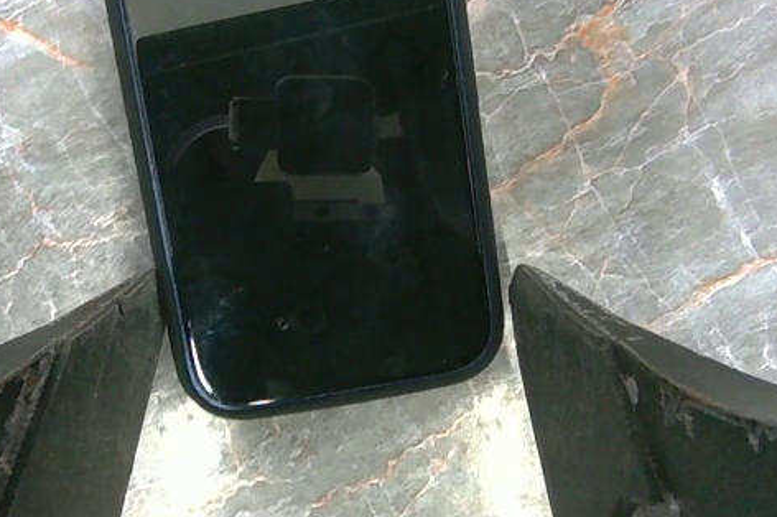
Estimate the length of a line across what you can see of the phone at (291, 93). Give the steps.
Physical size ≈ 7.8 cm
Edges: (128, 116), (471, 69)
Size in the image = √((471 − 128)² + (116 − 69)²) = 346 px
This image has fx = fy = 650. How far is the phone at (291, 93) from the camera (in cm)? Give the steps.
Depth = focal length × physical size / size in the image = 650 × 7.8 / 346 = 14.7 cm
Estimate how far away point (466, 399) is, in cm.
16.2
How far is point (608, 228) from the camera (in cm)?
15.9
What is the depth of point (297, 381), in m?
0.152
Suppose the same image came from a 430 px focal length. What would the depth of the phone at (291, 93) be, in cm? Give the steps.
Depth = focal length × physical size / size in the image = 430 × 7.8 / 346 = 9.7 cm
